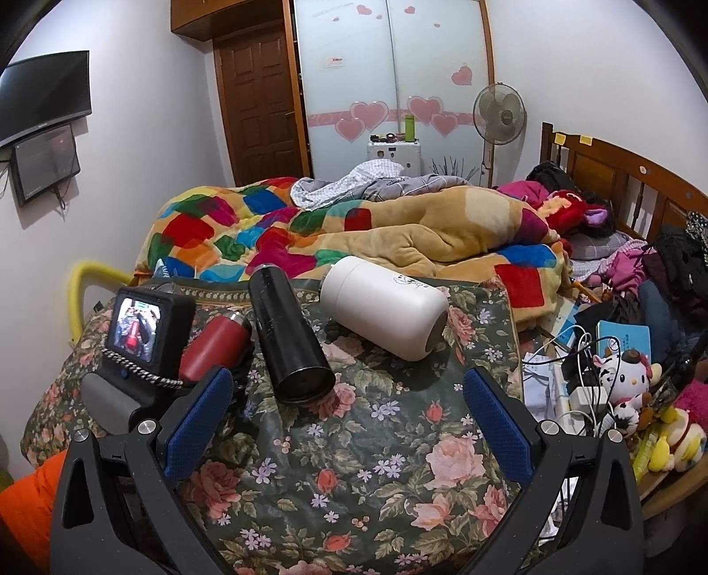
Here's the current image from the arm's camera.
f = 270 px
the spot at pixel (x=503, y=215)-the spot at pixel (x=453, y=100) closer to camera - the spot at pixel (x=503, y=215)
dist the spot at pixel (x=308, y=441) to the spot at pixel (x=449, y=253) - 20.4 inches
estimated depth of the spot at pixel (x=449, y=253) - 23.7 inches
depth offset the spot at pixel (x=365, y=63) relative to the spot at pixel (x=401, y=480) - 50.4 inches
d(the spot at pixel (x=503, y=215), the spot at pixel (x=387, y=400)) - 21.7 inches
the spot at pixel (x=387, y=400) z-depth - 10.3 inches
